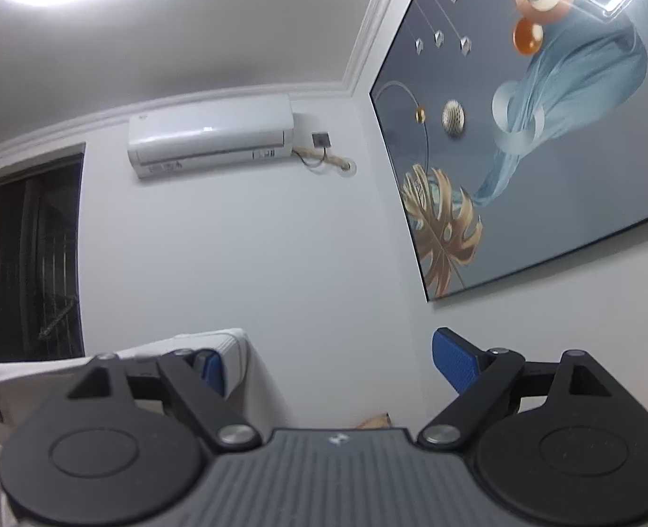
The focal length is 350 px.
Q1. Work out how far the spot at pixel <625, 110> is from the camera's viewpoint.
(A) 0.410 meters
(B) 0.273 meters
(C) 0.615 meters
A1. A

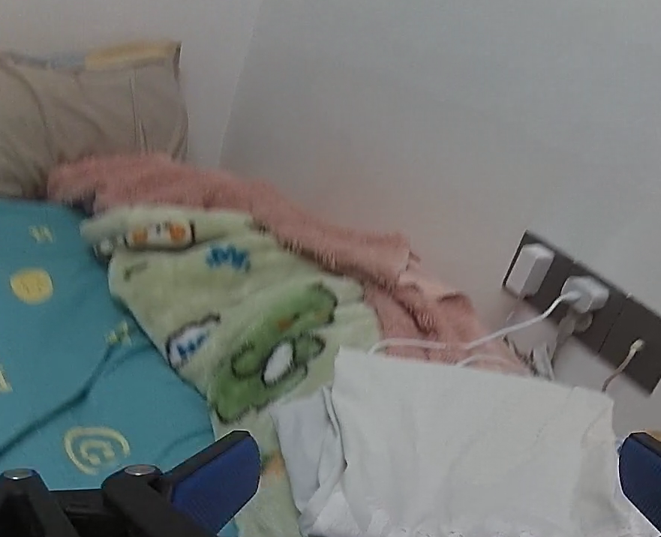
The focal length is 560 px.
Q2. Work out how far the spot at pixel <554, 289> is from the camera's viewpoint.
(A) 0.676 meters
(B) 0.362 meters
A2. A

